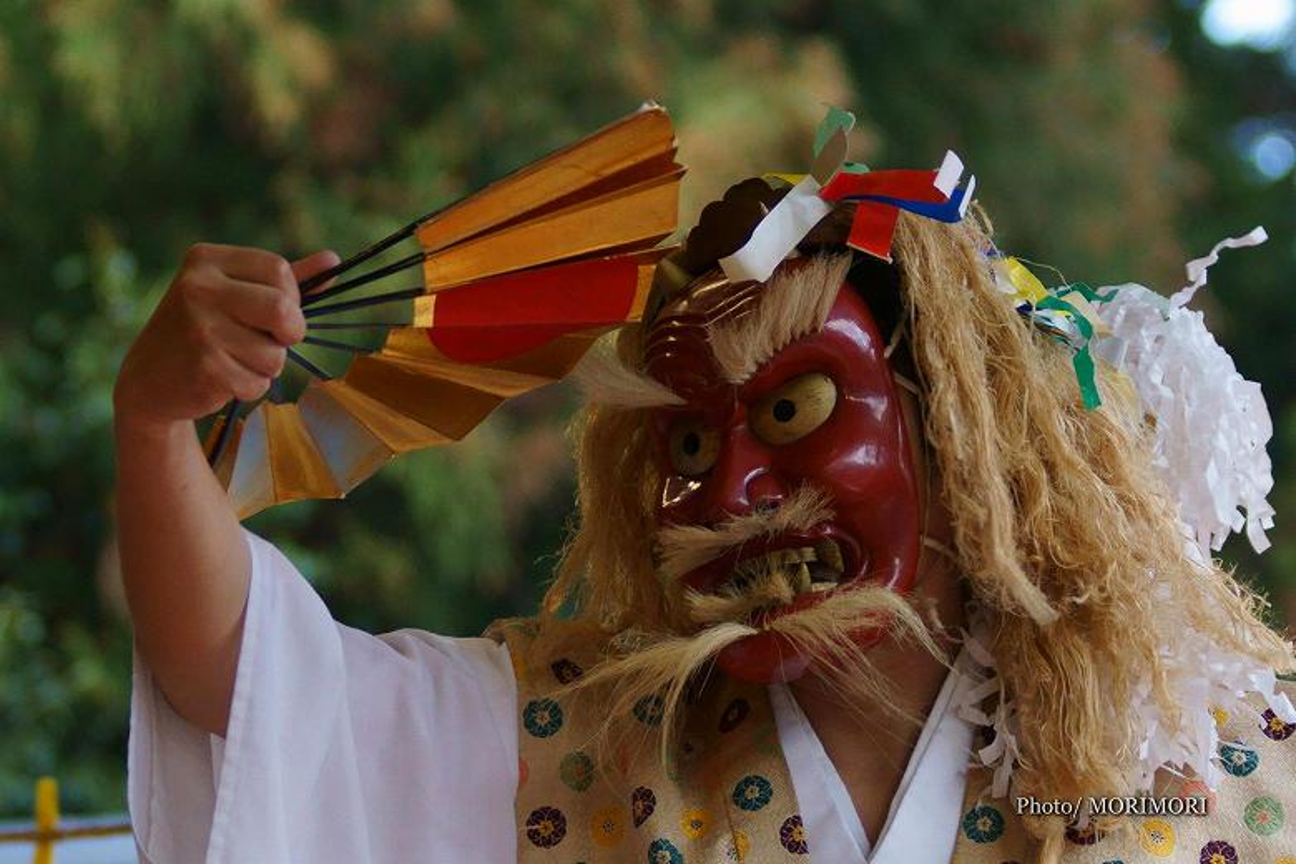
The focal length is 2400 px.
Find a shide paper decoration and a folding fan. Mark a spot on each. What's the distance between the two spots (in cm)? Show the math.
Shide paper decoration: at (1192, 472), depth ≈ 144.3 cm
Folding fan: at (461, 318), depth ≈ 131.2 cm
Difference across the image ≈ 43.8 cm
Depth difference = 144.3 − 131.2 = 13.1 cm
Distance = √(difference across the image² + depth difference²) = √(43.8² + 13.1²) = 45.7 cm
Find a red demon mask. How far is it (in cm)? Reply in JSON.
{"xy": [786, 456], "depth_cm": 136.9}
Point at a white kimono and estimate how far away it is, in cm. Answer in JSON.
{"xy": [422, 753], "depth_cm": 137.6}
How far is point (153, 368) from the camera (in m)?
1.197
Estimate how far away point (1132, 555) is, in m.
1.374
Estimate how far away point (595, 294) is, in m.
1.342
